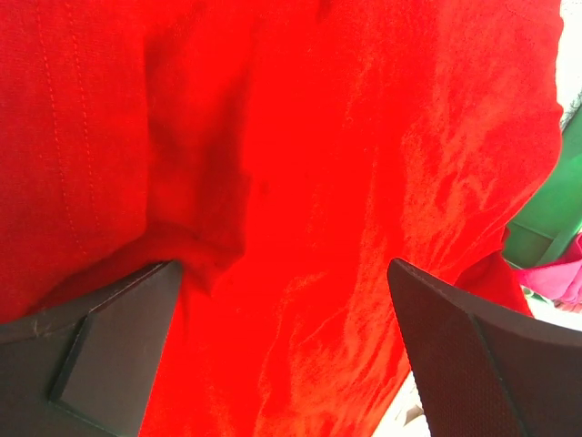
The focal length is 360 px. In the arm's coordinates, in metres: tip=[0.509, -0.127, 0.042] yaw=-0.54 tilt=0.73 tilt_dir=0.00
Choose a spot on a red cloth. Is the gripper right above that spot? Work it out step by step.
Red cloth: pixel (195, 164)
Spot straight below the gripper: (252, 241)
Gap right in the image ~ -0.022 m
Gap up in the image ~ 0.043 m
Image right, in the arm's axes = (cos(yaw), sin(yaw)) = (cos(-0.54), sin(-0.54)) = (0.858, -0.514)
Image up, in the arm's axes = (-sin(yaw), cos(yaw)) = (0.514, 0.858)
Move = gap right * image right + gap up * image up = -0.022 * (0.858, -0.514) + 0.043 * (0.514, 0.858) = (0.003, 0.048) m
New position = tip + move = (0.509, -0.127) + (0.003, 0.048) = (0.512, -0.079) m
Distance to move = sqrt(0.003**2 + 0.048**2) = 0.048 m
Lined up (within 0.02 m)? 0.048 >= 0.02, so no
